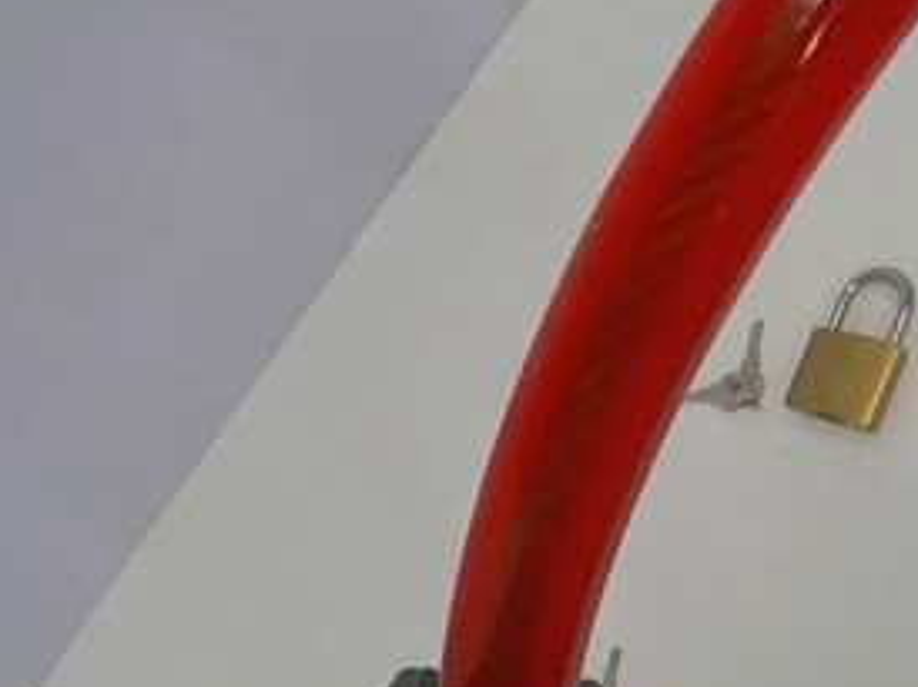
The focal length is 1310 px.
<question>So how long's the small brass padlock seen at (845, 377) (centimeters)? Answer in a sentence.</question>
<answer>The object referred to as the small brass padlock seen at (845, 377) is roughly 6.1 centimetres long.</answer>
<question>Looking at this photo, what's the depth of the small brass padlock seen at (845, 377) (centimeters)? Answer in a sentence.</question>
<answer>The estimated depth of the small brass padlock seen at (845, 377) from the camera is 45.9 centimetres.</answer>
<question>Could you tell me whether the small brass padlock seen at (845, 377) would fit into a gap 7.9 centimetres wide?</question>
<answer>yes</answer>
